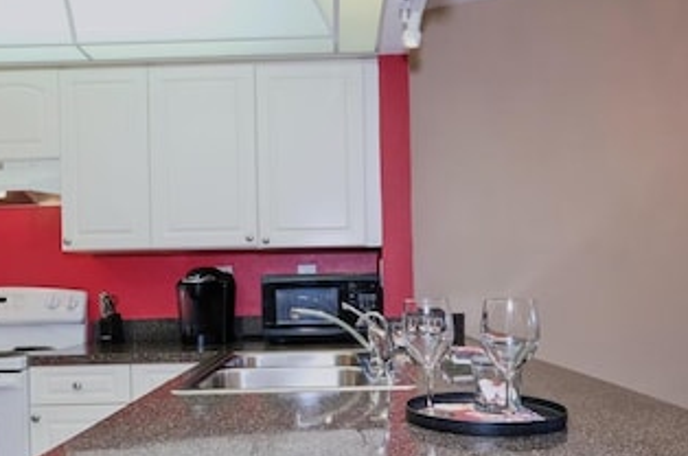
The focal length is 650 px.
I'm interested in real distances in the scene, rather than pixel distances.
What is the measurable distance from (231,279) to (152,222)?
42 centimetres

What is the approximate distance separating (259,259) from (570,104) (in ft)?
5.13

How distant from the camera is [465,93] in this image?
3.00m

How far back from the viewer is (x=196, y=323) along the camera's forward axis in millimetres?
2788

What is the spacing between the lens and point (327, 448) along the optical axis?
0.80m

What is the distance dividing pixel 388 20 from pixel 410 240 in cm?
91

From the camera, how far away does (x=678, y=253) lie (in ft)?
8.96

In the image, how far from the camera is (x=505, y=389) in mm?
992

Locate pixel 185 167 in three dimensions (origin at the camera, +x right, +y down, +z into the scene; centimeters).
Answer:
(-70, -25, 287)

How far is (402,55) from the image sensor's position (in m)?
2.97

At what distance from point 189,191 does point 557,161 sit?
162cm

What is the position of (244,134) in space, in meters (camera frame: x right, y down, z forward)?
(-0.44, -0.39, 2.89)

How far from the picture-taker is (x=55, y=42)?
2.72 metres

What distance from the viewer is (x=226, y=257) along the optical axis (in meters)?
3.10

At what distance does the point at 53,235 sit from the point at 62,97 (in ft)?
2.15

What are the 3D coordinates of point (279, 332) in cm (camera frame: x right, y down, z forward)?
(-28, 45, 273)

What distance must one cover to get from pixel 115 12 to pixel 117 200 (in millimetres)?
760

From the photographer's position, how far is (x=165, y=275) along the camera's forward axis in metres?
3.10
